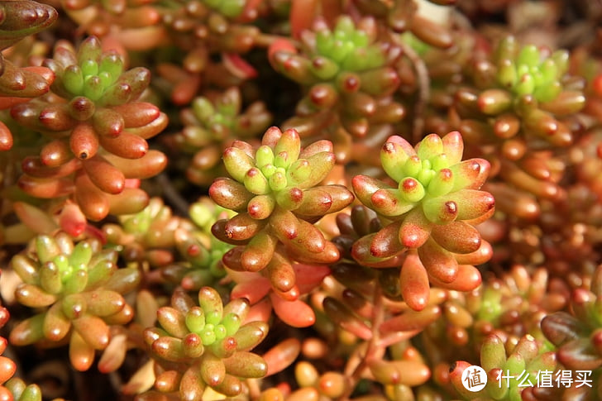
Is the succulent rosette at pixel (x=92, y=132)'s width under 6 centimeters? (yes/no) Yes.
What is the depth value of the succulent rosette at pixel (x=92, y=132) in centimetres? Tell me briefly. The z-distance from the camera to the succulent rosette at pixel (x=92, y=132) is 26.0 centimeters.
